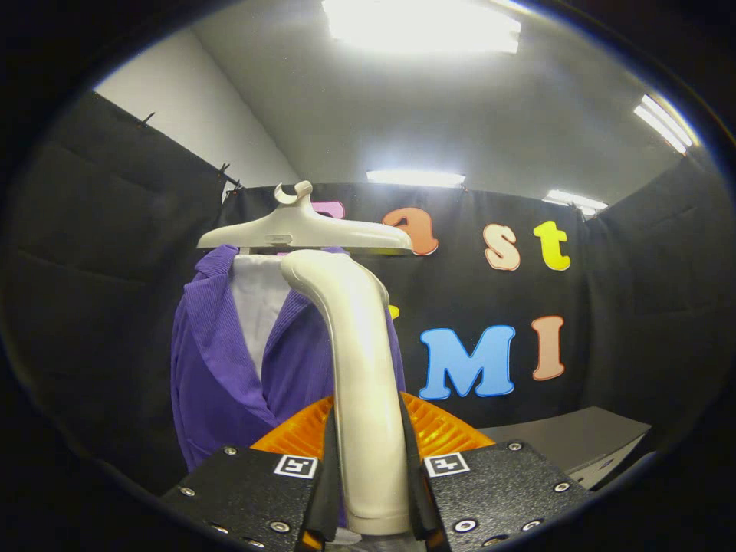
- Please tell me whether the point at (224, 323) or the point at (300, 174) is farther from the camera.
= point at (300, 174)
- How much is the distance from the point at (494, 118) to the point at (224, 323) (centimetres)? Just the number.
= 281
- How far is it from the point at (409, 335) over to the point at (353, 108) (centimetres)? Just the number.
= 252
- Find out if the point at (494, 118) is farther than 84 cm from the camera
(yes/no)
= Yes
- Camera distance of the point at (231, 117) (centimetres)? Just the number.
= 162
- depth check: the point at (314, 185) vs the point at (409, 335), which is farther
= point at (314, 185)
